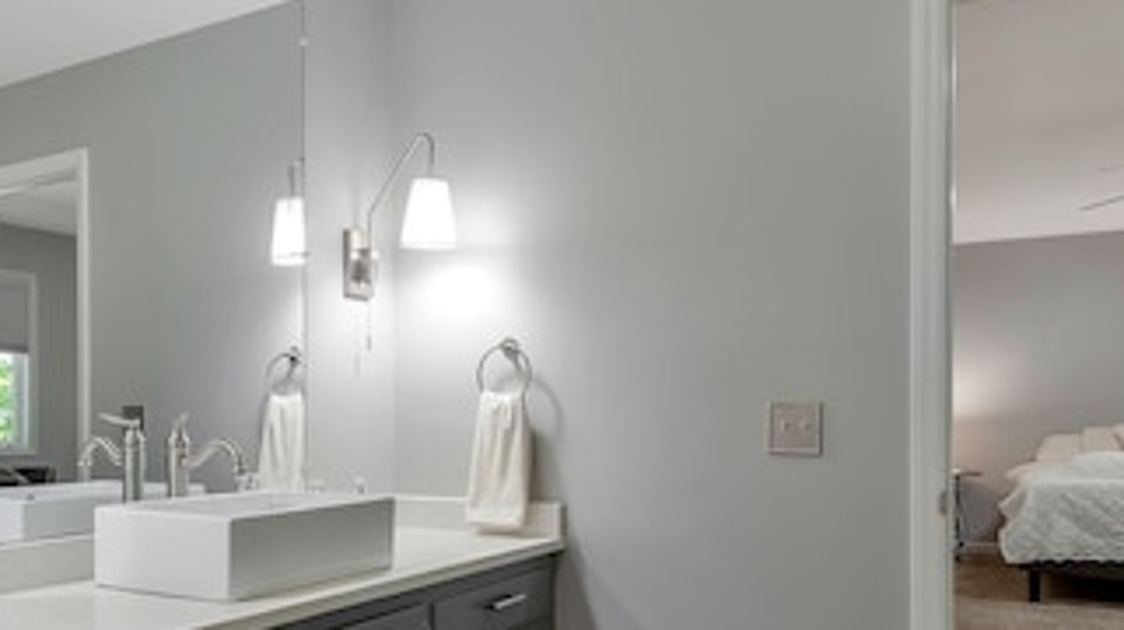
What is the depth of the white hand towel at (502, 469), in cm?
275.2
